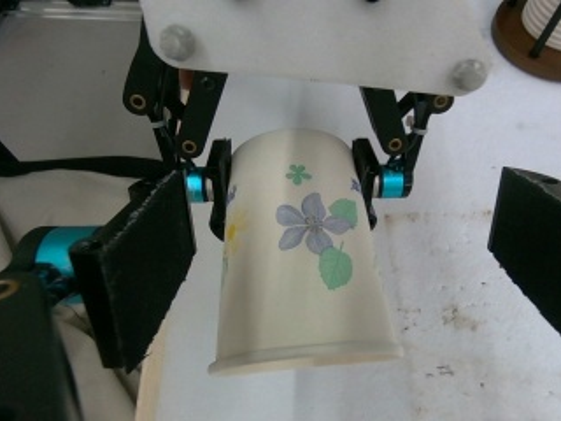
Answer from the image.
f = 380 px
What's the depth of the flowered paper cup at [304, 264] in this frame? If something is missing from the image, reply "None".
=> 10.3 cm
